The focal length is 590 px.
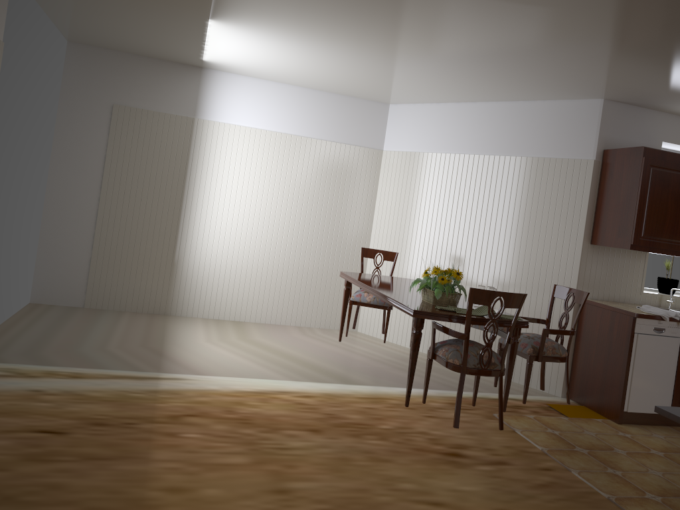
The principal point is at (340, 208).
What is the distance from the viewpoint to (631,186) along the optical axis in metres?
4.44

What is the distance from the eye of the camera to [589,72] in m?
4.10

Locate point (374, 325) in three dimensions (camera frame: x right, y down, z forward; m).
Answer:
(0.36, 1.22, 6.12)

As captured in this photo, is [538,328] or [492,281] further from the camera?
[492,281]

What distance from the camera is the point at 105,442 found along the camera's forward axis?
2.79 meters

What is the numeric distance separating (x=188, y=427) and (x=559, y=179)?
3.52 meters

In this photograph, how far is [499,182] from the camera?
5319mm

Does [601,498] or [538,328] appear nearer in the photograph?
[601,498]

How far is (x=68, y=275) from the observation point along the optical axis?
551 centimetres

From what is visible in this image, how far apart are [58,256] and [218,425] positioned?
3109mm

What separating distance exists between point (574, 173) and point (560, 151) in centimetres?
23

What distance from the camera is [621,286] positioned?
4.88 m

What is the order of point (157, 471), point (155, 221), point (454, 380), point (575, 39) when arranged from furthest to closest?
point (155, 221), point (454, 380), point (575, 39), point (157, 471)

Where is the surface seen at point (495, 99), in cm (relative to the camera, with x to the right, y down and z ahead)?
(142, -99, 534)

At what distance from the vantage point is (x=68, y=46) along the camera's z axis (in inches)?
214

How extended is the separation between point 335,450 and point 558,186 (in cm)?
301

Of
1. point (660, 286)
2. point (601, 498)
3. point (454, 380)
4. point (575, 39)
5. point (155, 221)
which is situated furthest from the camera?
point (155, 221)

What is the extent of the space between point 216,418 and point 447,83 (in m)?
3.24

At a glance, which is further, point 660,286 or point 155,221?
point 155,221

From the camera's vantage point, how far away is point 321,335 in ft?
19.1

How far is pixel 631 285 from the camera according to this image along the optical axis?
4.90 m

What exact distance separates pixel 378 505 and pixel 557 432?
1.80 m

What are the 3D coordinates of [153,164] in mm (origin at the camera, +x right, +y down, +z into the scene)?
(-1798, -422, 5668)
